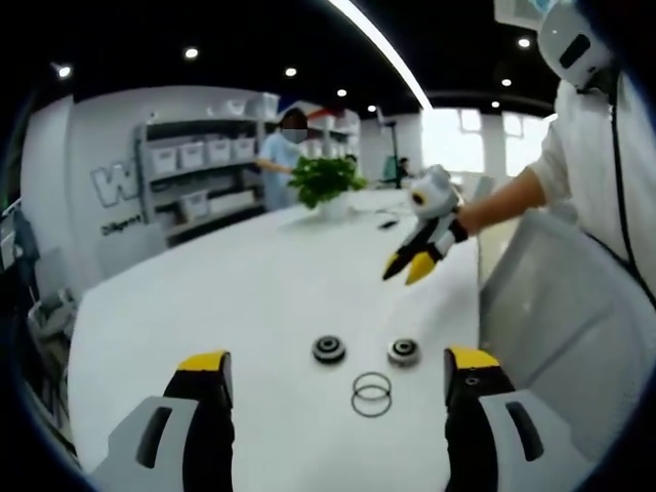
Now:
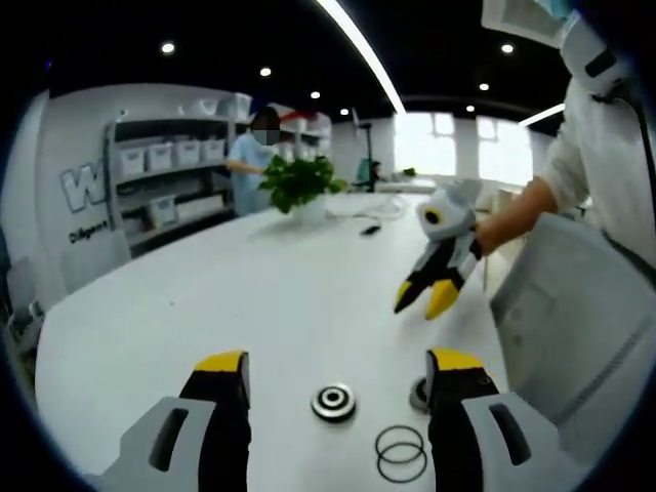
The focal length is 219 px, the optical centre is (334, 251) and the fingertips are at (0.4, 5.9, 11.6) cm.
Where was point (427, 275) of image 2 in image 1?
[413, 249]
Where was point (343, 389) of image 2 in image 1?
[336, 338]
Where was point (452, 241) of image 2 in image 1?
[436, 221]
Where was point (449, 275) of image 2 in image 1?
[427, 248]
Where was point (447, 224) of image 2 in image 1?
[430, 206]
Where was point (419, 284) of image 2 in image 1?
[406, 257]
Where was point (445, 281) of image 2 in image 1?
[423, 253]
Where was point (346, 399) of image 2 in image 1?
[338, 345]
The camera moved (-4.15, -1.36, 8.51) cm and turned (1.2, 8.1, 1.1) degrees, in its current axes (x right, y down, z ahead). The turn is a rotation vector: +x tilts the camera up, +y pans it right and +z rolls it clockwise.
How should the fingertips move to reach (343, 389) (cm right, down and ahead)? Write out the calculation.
Same point in image 1: (336, 338)
Lens distortion: too large to triangulate
Estimated depth ≈ 18.5 cm
Right of the camera ≈ 0.9 cm
Down from the camera ≈ 13.6 cm
Offset = (right, down, depth) - fingertips = (0.9, 13.6, 18.5) - (0.4, 5.9, 11.6) = (0.5, 7.7, 6.9) cm
Would the fingertips close on that exact spot? no
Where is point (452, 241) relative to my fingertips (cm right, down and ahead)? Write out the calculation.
Same point in image 1: (436, 221)
Lens distortion: small
Without the rotation = (436, 221) rotated by (-1.2, -8.1, -1.1) degrees = (400, 226)
Shift in x = 400 - 452 = -52 px
Pixels from centre = 400 - 334 = 66 px
Depth = (focal length × move right - pixels from centre × move ahead) / shift = (219 × (-4.15) - 66 × 8.51) / (-52) = (-908.85 - 561.66) / (-52) = -1470.51 / (-52) = 28.3 cm
Right of the camera ≈ 17.1 cm
Down from the camera ≈ -1.5 cm
Offset = (right, down, depth) - fingertips = (17.1, -1.5, 28.3) - (0.4, 5.9, 11.6) = (16.7, -7.4, 16.7) cm
Would the fingertips close on that exact spot? no
